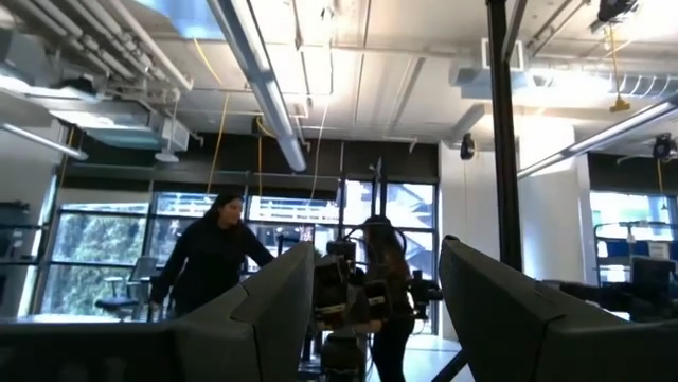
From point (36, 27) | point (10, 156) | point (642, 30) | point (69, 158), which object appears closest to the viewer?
point (642, 30)

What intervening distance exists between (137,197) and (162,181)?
0.407m

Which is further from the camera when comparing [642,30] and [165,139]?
[165,139]

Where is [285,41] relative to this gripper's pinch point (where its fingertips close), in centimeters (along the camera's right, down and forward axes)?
(-52.6, -140.5, 299.4)

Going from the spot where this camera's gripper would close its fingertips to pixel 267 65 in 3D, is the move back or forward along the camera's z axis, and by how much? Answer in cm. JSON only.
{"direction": "forward", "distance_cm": 272.0}

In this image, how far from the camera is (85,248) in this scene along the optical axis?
4.691 metres

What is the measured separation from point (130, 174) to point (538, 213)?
5740 millimetres

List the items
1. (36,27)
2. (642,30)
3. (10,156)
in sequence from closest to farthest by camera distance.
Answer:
1. (642,30)
2. (36,27)
3. (10,156)

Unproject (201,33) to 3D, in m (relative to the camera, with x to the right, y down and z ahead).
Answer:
(-1.113, -1.277, 2.698)

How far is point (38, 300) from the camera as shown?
14.661 ft

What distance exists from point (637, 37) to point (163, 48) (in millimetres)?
4189

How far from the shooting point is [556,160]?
405.8cm

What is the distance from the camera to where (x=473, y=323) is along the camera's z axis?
82mm

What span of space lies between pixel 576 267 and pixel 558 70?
8.413 ft

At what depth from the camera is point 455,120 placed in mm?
4525

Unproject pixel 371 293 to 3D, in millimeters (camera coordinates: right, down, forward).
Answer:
(48, 164, 573)

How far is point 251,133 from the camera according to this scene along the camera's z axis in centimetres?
509.8

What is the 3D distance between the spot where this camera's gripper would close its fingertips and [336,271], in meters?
0.493

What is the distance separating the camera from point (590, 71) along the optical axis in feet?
9.496

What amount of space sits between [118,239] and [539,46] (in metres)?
5.504

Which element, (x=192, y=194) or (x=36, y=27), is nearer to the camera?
(x=36, y=27)

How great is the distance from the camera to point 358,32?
117.60 inches

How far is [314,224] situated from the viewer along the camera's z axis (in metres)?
5.035

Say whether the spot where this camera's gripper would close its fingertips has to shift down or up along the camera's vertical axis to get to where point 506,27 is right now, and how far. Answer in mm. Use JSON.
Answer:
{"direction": "up", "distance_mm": 441}

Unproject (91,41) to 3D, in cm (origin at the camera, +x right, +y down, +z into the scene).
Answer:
(-225.5, -137.4, 305.2)

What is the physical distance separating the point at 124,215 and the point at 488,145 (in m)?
5.371

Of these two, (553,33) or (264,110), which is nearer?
(553,33)
